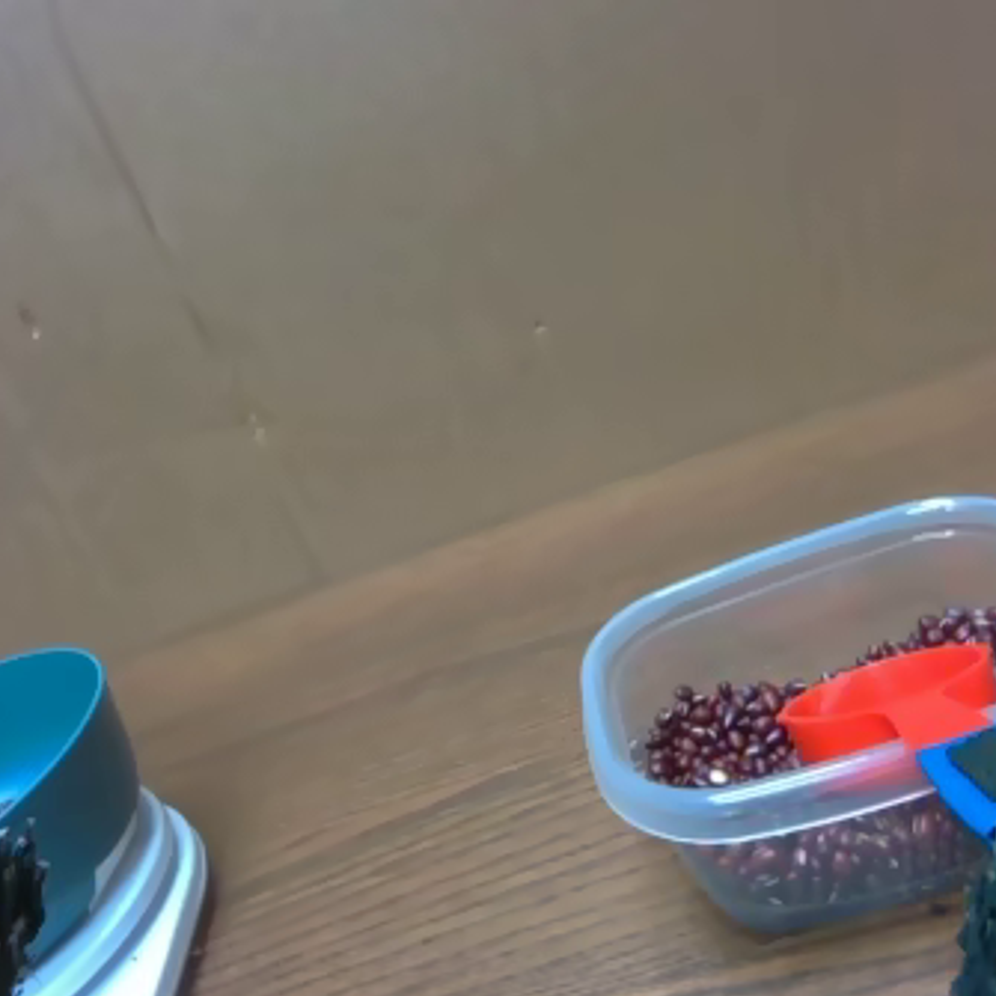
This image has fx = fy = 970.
Shift needed to aim at the scale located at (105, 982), excluding any forward motion in m? Count left and up as positive. -> 0.147, -0.220
What's the horizontal offset of the bowl located at (13, 738) from the tool tip in this view in m? Positive means left. -> 0.230
The gripper tips — how far from the container located at (825, 842) in m? -> 0.187
